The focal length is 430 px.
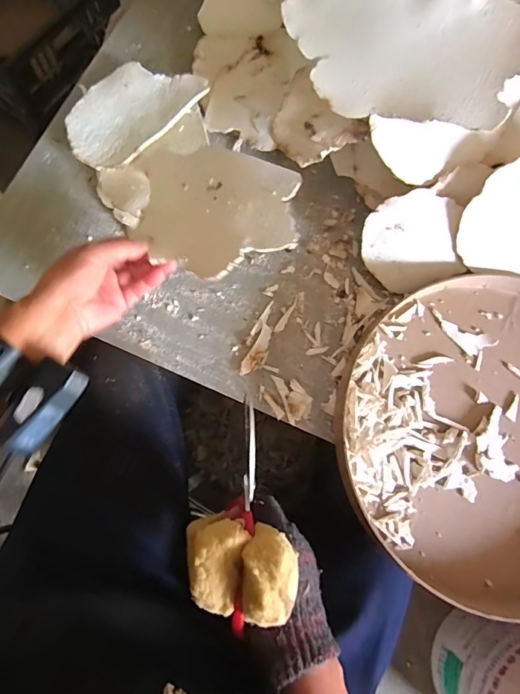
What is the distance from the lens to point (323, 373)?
1.473 ft

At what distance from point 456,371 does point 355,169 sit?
23.7cm

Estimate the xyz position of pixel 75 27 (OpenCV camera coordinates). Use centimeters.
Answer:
(-38.3, -66.2, 88.0)

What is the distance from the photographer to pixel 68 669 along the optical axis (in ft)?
0.767

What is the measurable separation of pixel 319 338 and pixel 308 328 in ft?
0.052

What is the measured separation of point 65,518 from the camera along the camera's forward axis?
466 mm

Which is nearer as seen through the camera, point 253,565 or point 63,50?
point 253,565

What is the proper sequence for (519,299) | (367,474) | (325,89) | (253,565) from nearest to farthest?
1. (253,565)
2. (325,89)
3. (367,474)
4. (519,299)

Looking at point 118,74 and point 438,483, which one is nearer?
point 438,483

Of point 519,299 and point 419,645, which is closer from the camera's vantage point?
point 519,299

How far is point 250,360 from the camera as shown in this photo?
0.442 metres

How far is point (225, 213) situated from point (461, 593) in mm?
405

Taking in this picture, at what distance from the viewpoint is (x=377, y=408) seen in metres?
0.419

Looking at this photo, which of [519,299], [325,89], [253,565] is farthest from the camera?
[519,299]

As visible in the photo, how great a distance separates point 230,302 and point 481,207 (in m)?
0.258

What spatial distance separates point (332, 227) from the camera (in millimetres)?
479

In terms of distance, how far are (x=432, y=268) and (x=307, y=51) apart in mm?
235

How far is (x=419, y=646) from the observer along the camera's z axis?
87.6 cm

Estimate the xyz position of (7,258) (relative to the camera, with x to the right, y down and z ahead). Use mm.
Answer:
(-271, -95, 462)

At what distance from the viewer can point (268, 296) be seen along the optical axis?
46.2 cm

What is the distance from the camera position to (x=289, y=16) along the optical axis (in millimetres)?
356

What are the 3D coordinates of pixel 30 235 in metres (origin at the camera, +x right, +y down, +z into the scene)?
(-0.247, -0.120, 0.461)

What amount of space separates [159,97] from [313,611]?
52.4 centimetres
